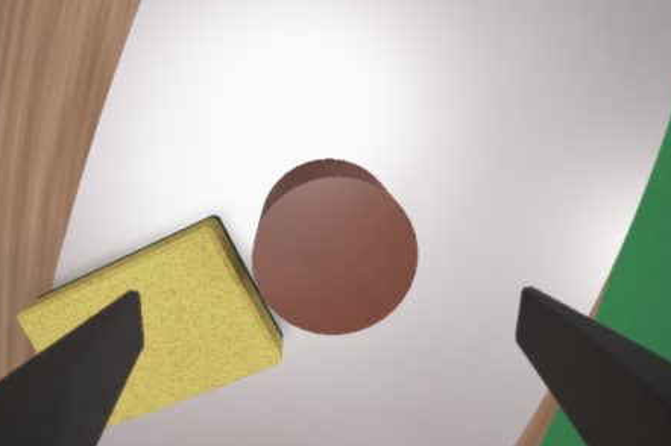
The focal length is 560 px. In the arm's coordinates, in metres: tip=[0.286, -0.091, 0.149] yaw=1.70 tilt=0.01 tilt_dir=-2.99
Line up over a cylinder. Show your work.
Cylinder: pixel (333, 248)
Going straight down, the gripper lands at: (322, 246)
Gap right in the picture ~ 0.004 m
Gap up in the picture ~ -0.001 m
Picture right, in the arm's axes = (cos(yaw), sin(yaw)) = (cos(1.70), sin(1.70)) = (-0.129, 0.992)
Picture up, in the arm's axes = (-sin(yaw), cos(yaw)) = (-0.992, -0.129)
Move = gap right * picture right + gap up * picture up = 0.004 * (-0.129, 0.992) + (-0.001) * (-0.992, -0.129) = (0.000, 0.004) m
Goal = tip + move = (0.286, -0.091) + (0.000, 0.004) = (0.286, -0.087) m
Distance to move = sqrt(0.000**2 + 0.004**2) = 0.004 m
Lined up already (within 0.02 m)? 0.004 < 0.02, so yes
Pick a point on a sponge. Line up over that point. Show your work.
Sponge: pixel (182, 316)
Going straight down, the gripper lands at: (322, 246)
Gap right in the picture ~ -0.057 m
Gap up in the picture ~ -0.039 m
Picture right, in the arm's axes = (cos(yaw), sin(yaw)) = (cos(1.70), sin(1.70)) = (-0.129, 0.992)
Picture up, in the arm's axes = (-sin(yaw), cos(yaw)) = (-0.992, -0.129)
Move = gap right * picture right + gap up * picture up = -0.057 * (-0.129, 0.992) + (-0.039) * (-0.992, -0.129) = (0.046, -0.052) m
Goal = tip + move = (0.286, -0.091) + (0.046, -0.052) = (0.332, -0.143) m
Distance to move = sqrt(0.046**2 + (-0.052)**2) = 0.069 m
Lined up already (within 0.02 m)? 0.069 >= 0.02, so no
